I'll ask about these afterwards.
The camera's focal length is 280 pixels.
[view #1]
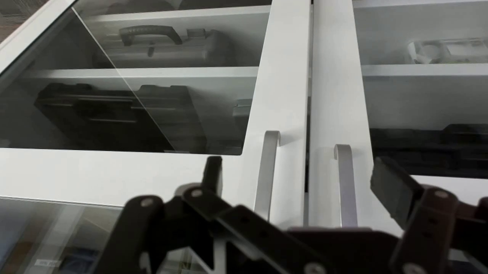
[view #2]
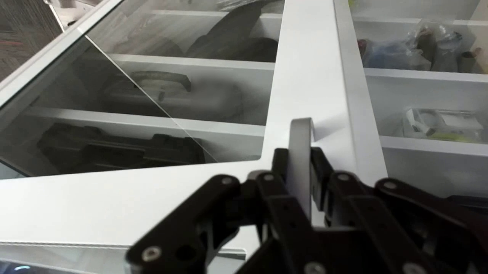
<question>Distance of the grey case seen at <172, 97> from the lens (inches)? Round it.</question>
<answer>25 inches</answer>
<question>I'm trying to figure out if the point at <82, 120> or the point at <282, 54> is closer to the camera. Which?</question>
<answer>the point at <282, 54></answer>
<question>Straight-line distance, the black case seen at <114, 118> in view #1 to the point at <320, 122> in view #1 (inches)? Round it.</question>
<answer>16 inches</answer>
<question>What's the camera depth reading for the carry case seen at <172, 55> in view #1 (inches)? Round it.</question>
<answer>24 inches</answer>
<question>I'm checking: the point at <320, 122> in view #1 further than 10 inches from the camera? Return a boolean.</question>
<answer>true</answer>
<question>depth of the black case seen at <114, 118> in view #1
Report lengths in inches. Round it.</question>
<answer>21 inches</answer>
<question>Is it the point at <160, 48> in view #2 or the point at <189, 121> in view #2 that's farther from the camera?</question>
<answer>the point at <160, 48> in view #2</answer>
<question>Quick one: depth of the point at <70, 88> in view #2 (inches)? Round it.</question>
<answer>24 inches</answer>
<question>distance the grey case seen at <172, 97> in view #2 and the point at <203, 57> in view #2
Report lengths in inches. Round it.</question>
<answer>6 inches</answer>
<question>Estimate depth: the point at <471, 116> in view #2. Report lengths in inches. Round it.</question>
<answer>24 inches</answer>
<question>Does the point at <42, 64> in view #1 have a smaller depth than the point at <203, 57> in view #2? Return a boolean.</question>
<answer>true</answer>
